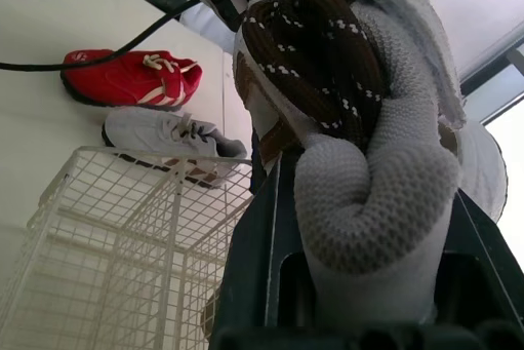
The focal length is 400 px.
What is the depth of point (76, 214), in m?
0.34
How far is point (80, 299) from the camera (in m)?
0.33
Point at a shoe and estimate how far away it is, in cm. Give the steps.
Pixel: (149, 79)
Opposite edges: (60, 73), (197, 83)
Size in the image = √((197 − 60)² + (83 − 73)²) = 137 px
True size ≈ 15.1 cm
Depth = focal length × true size ÷ size in the image = 400 × 15.1 ÷ 137 = 44.1 cm
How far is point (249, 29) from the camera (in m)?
0.07
